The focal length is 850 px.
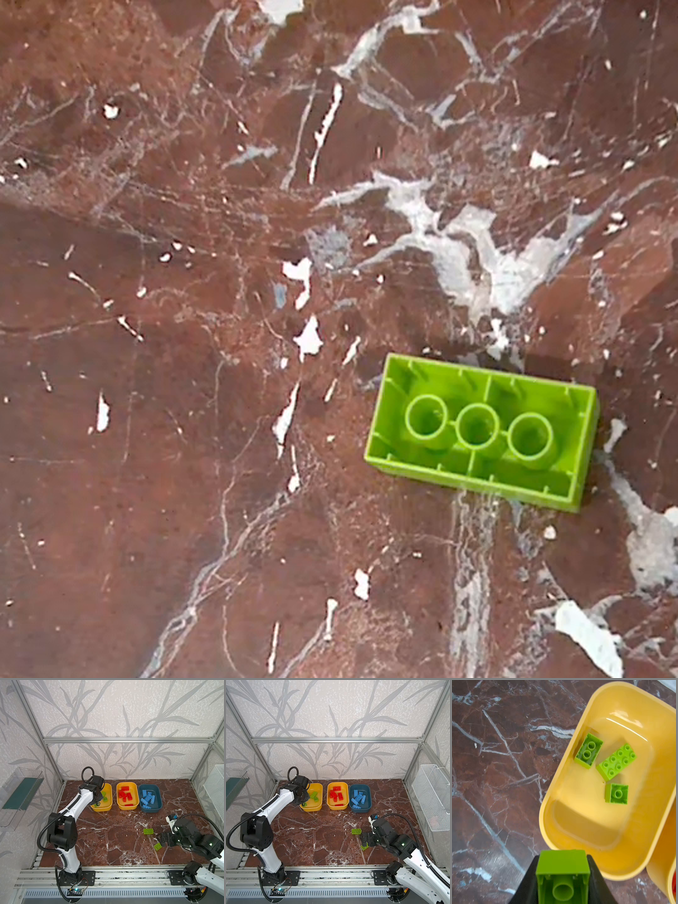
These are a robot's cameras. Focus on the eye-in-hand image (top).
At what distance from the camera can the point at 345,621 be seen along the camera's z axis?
264mm

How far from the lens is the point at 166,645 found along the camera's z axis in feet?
0.93

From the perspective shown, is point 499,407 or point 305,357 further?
point 305,357

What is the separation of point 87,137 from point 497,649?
24.4cm

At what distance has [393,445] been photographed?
262 millimetres

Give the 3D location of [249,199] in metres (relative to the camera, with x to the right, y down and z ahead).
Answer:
(-0.030, -0.044, 0.326)

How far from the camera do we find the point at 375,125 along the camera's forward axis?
0.32 meters

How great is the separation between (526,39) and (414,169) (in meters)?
0.06

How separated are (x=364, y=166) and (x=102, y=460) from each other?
5.33 inches

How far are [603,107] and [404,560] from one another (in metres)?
0.15

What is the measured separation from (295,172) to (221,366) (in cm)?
7.0

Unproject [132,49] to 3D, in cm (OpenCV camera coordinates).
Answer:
(-7.7, -10.1, 36.7)

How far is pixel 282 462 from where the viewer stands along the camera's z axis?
0.950 ft

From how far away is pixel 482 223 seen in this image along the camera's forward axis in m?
0.29

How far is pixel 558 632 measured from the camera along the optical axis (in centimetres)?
23.9

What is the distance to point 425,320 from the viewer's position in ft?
0.94

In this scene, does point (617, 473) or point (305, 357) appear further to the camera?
point (305, 357)

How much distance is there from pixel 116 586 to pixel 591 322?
0.18 meters

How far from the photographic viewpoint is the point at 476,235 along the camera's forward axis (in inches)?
11.37

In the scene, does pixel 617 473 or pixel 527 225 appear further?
pixel 527 225

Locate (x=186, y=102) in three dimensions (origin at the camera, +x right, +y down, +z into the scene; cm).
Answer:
(-5.5, -8.0, 35.0)
